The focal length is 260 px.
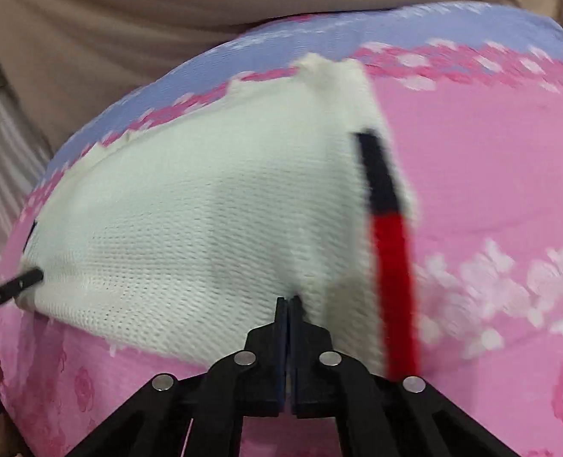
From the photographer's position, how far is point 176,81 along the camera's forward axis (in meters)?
0.405

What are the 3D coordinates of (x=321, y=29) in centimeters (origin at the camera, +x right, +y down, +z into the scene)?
(5.9, -32.2, 33.6)

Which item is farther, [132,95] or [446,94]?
[132,95]

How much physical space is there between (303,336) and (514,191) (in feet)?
0.522

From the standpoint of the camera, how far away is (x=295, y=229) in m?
0.124

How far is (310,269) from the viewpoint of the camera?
11.7 centimetres

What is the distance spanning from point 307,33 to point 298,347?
1.460 feet

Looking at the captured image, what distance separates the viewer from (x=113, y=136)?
1.336 feet

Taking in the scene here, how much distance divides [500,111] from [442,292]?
185 millimetres

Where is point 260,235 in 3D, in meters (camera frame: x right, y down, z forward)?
(-0.010, 0.004, 0.130)

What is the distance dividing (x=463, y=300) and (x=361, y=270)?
5.8 centimetres

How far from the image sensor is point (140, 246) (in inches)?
6.18

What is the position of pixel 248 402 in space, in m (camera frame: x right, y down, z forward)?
(-0.010, 0.049, 0.063)

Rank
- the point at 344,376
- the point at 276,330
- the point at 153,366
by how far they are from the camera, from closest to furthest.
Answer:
the point at 344,376 < the point at 276,330 < the point at 153,366

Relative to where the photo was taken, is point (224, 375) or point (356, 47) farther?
point (356, 47)

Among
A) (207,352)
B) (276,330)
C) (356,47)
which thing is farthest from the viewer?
(356,47)

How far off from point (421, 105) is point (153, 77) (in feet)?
2.290

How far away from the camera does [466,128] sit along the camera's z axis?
159 mm

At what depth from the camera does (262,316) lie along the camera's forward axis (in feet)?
0.396

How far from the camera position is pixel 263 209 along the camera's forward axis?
13.5cm

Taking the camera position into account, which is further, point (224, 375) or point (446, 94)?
point (446, 94)

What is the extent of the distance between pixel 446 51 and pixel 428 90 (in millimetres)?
115

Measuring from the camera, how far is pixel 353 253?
11.0cm
